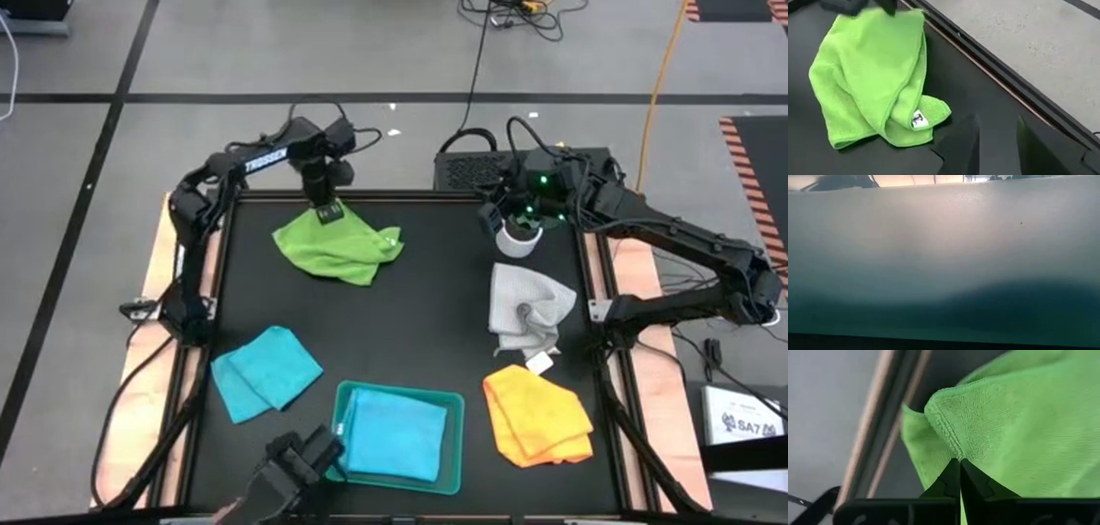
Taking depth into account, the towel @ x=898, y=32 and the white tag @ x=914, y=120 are 177 mm apart.
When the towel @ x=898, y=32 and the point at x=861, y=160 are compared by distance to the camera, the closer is the point at x=861, y=160.
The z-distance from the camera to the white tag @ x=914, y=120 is 403 mm.
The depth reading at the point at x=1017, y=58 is 1519 mm.
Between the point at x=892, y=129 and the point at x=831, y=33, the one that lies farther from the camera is the point at x=831, y=33.
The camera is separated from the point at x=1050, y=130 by 86 mm.
